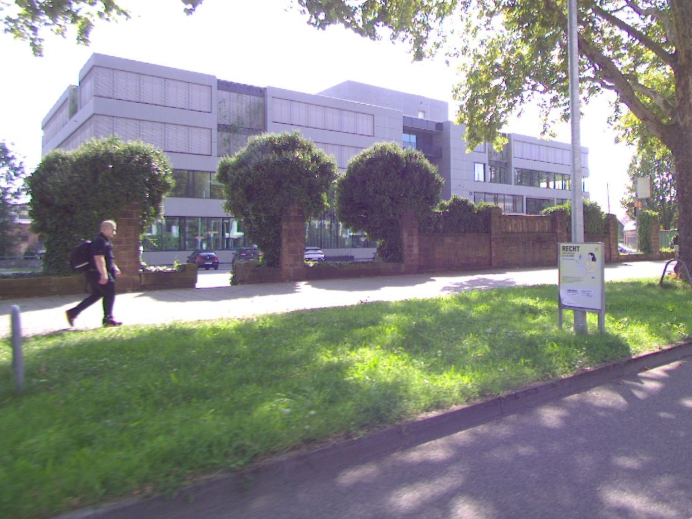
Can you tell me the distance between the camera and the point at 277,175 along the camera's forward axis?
18731 millimetres

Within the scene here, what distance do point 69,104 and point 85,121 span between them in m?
8.21

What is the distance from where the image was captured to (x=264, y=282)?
16.1m

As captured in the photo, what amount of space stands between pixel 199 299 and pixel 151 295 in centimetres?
151

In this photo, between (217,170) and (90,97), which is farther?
(90,97)

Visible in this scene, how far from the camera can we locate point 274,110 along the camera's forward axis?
5446 centimetres

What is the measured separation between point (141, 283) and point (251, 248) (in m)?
3.46

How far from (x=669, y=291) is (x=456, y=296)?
5087 millimetres

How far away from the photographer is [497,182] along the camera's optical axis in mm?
72667

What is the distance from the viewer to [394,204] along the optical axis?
1928cm

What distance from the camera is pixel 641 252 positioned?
2885 centimetres

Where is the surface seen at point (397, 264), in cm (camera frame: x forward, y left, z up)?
(1923, -182, -17)

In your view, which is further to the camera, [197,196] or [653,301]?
[197,196]

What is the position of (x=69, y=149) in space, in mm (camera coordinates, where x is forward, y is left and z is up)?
(14660, 6886, 2698)

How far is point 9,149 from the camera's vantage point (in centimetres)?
5646

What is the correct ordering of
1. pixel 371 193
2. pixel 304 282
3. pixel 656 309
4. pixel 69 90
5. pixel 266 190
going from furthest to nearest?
pixel 69 90 → pixel 371 193 → pixel 266 190 → pixel 304 282 → pixel 656 309

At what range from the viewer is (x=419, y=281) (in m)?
15.9

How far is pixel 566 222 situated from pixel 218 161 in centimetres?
1616

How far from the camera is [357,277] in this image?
17630 mm

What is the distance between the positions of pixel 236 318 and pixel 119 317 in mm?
2212

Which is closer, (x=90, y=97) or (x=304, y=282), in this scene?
(x=304, y=282)

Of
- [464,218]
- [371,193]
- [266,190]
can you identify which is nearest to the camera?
[266,190]

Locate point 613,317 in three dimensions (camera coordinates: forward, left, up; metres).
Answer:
(7.67, -3.86, -0.81)
